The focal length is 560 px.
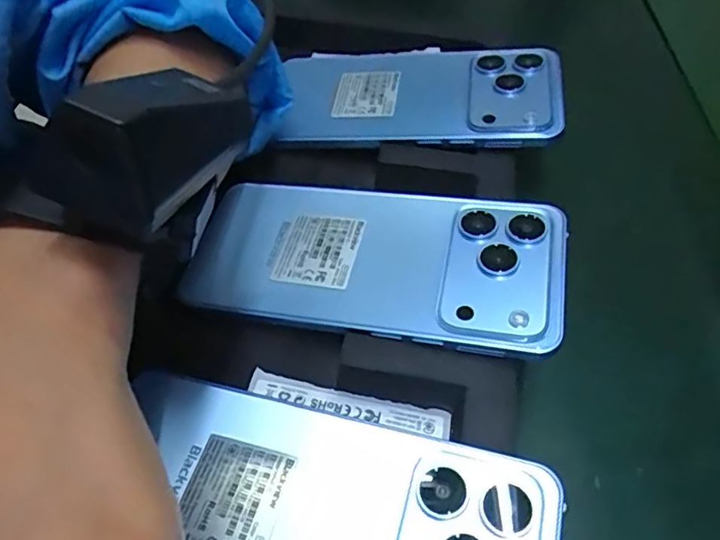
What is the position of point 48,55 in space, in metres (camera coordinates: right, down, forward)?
(-0.122, -0.084, 0.220)

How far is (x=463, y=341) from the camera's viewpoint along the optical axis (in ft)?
0.712

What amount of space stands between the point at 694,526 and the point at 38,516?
0.228m

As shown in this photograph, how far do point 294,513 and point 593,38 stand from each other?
0.480 m

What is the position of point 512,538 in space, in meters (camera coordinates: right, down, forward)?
(0.047, 0.082, 0.172)

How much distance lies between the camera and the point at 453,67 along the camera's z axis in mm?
324

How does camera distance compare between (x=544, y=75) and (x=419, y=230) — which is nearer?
(x=419, y=230)

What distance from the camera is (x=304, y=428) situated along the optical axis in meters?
0.203

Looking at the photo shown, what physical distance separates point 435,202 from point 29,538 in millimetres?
196

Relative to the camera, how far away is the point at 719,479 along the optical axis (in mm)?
232

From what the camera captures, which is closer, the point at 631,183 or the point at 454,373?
the point at 454,373

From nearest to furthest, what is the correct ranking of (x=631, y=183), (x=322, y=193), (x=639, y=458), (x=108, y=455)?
(x=108, y=455) → (x=639, y=458) → (x=322, y=193) → (x=631, y=183)

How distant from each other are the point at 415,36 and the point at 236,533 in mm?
297

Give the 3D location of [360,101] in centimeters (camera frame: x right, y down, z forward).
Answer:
(0.0, -9.4, 31.3)

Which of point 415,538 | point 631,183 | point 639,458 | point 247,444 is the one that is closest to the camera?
point 415,538

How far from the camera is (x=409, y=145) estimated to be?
0.958 feet

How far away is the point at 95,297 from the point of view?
154 mm

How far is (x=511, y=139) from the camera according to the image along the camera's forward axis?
0.925 feet

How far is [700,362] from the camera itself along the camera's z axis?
0.264 metres

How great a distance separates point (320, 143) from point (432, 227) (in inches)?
3.54

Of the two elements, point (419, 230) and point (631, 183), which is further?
point (631, 183)

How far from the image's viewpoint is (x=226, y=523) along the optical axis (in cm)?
18.5

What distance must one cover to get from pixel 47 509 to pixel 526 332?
0.162 m
